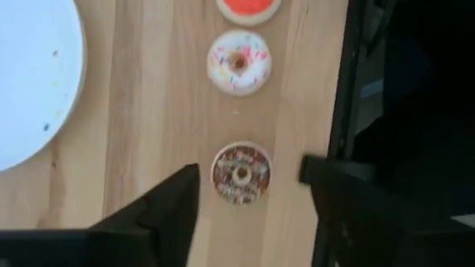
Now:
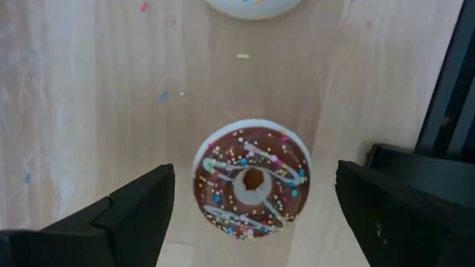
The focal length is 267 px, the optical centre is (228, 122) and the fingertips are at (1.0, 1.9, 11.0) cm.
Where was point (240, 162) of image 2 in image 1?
[235, 161]
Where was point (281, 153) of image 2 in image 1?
[255, 155]
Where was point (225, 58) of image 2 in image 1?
[227, 113]
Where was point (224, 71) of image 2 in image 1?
[227, 119]
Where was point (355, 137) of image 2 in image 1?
[295, 151]
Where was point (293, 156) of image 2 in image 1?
[260, 157]
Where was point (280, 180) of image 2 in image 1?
[255, 171]
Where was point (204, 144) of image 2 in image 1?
[217, 154]
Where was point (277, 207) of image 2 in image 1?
[254, 184]
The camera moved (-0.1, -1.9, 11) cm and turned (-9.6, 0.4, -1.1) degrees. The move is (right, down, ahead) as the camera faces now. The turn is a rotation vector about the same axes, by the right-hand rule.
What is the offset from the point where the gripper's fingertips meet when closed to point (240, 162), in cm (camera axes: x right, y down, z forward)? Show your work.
Same point in image 1: (235, 161)
Lens distortion: small
Corrected for the turn = (235, 161) rotated by (9.6, -0.4, 1.1) degrees = (233, 116)
Parallax in y = 116 - 162 = -46 px
Pixels from centre = 116 - 122 = -6 px
Depth = (focal length · move down - pixels from centre · move ahead) / parallax = (267 · (-1.9) - (-6) · 11) / (-46) = (-507.3 - (-66)) / (-46) = -441.3 / (-46) = 9.6 cm
Right of the camera = (x - centre x) · depth / focal length = (240 - 228) · 9.6 / 267 = 0.4 cm
Down from the camera = (y - centre y) · depth / focal length = (162 - 122) · 9.6 / 267 = 1.4 cm
From the fingertips = (right, down, depth) - fingertips = (0.4, 1.4, 9.6) - (1.0, 1.9, 11.0) = (-0.6, -0.5, -1.4) cm
If I closed now, would that point be between the fingertips? yes
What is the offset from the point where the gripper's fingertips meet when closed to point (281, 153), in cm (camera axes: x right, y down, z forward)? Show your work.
Same point in image 1: (255, 155)
Lens distortion: small
Corrected for the turn = (255, 155) rotated by (9.6, -0.4, 1.1) degrees = (253, 111)
Parallax in y = 111 - 153 = -42 px
Pixels from centre = 111 - 122 = -11 px
Depth = (focal length · move down - pixels from centre · move ahead) / parallax = (267 · (-1.9) - (-11) · 11) / (-42) = (-507.3 - (-121)) / (-42) = -386.3 / (-42) = 9.2 cm
Right of the camera = (x - centre x) · depth / focal length = (281 - 228) · 9.2 / 267 = 1.8 cm
Down from the camera = (y - centre y) · depth / focal length = (153 - 122) · 9.2 / 267 = 1.1 cm
From the fingertips = (right, down, depth) - fingertips = (1.8, 1.1, 9.2) - (1.0, 1.9, 11.0) = (0.8, -0.8, -1.8) cm
If I closed now, would that point be between the fingertips? maybe
